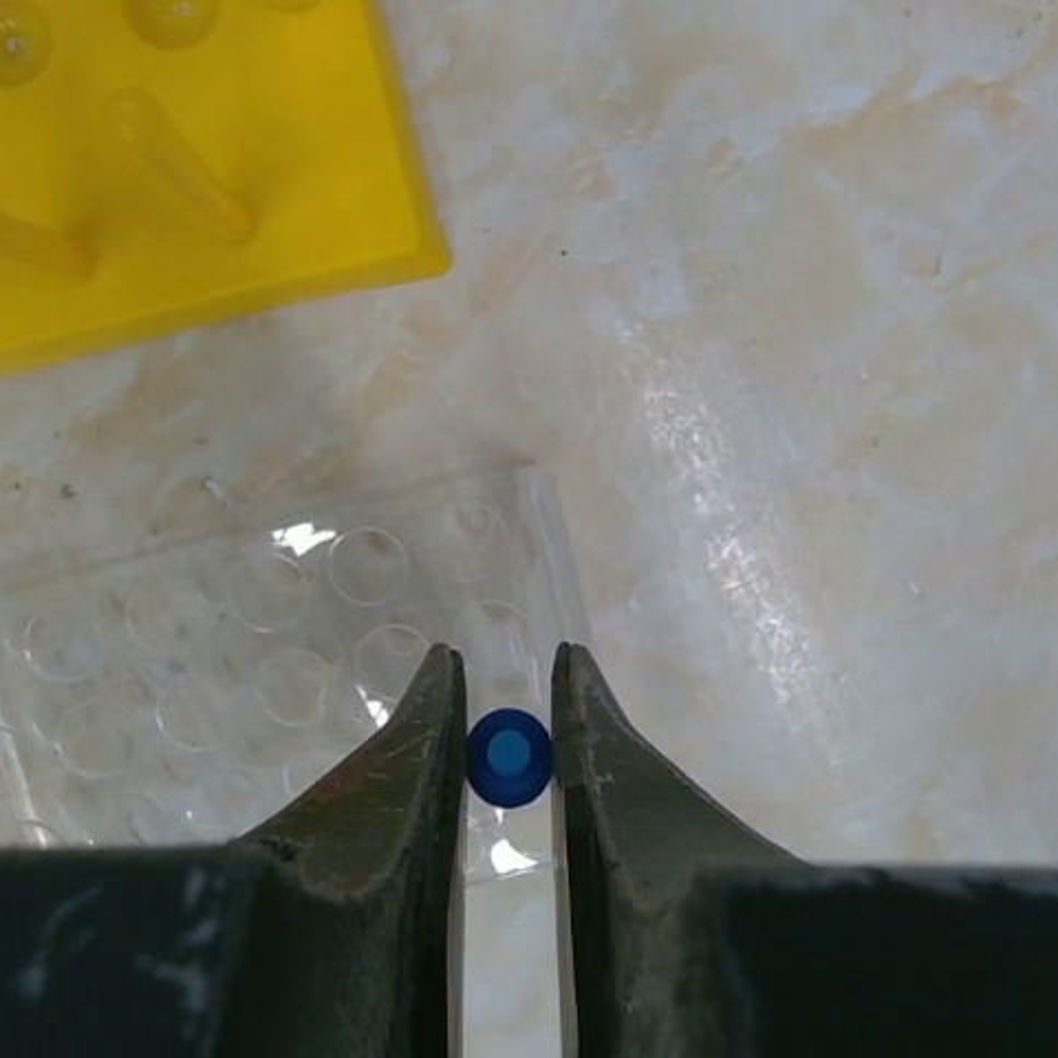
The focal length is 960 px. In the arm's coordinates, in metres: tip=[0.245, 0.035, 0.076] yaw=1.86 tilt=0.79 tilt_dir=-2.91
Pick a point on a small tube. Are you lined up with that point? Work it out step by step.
Small tube: pixel (27, 243)
Going straight down, the gripper lands at: (509, 605)
Offset right in the picture ≈ -0.086 m
Offset up in the picture ≈ 0.071 m
Picture right, in the arm's axes = (cos(yaw), sin(yaw)) = (cos(1.86), sin(1.86)) = (-0.285, 0.958)
Picture up, in the arm's axes = (-sin(yaw), cos(yaw)) = (-0.958, -0.285)
Move = offset right × picture right + offset up × picture up = -0.086 × (-0.285, 0.958) + 0.071 × (-0.958, -0.285) = (-0.044, -0.103) m
Goal = tip + move = (0.245, 0.035) + (-0.044, -0.103) = (0.201, -0.068) m
Distance to move = √((-0.044)² + (-0.103)²) = 0.112 m
Lined up (within 0.02 m)? 0.112 ≥ 0.02, so no
